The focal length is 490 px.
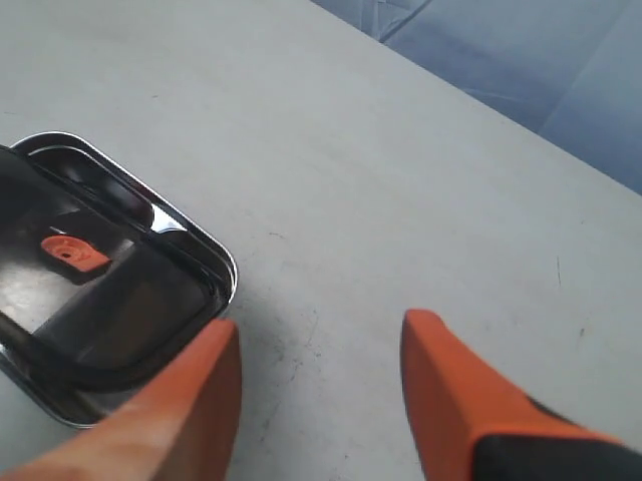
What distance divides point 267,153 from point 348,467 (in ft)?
0.935

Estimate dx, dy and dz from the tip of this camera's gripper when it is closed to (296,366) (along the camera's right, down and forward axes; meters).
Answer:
(-0.020, 0.082, 0.268)

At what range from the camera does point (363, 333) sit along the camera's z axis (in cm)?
41.1

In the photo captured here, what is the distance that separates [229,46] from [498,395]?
0.544 meters

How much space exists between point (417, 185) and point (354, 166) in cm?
6.7

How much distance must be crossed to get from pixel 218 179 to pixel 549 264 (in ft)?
1.067

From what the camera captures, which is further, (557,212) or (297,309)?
(557,212)

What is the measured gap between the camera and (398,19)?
650 mm

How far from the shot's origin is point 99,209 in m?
0.367

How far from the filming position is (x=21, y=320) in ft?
1.051

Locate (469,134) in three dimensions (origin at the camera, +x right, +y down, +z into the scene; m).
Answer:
(0.167, -0.094, 0.552)

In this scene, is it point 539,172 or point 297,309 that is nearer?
point 297,309

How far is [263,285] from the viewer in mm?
418

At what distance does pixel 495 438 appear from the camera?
0.068 metres

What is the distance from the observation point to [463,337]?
429mm

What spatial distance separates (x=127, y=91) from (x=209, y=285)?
0.868ft

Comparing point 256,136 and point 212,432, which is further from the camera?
point 256,136

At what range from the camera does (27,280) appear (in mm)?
333

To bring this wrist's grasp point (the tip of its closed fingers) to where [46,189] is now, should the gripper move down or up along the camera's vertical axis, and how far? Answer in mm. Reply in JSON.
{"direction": "up", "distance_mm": 55}

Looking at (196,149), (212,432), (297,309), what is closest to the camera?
(212,432)

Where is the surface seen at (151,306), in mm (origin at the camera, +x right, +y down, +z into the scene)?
(-113, 59, 334)

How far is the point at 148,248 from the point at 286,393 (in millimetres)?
150

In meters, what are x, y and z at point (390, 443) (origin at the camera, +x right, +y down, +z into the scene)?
(0.054, 0.171, 0.378)

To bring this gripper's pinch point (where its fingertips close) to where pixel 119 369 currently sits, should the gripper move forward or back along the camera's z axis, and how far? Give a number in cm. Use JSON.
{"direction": "forward", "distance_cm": 19.0}

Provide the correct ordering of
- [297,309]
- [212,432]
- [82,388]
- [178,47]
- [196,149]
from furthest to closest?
[178,47] → [196,149] → [297,309] → [82,388] → [212,432]

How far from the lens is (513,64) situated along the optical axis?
0.587 meters

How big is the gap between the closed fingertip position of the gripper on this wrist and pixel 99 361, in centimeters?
24.2
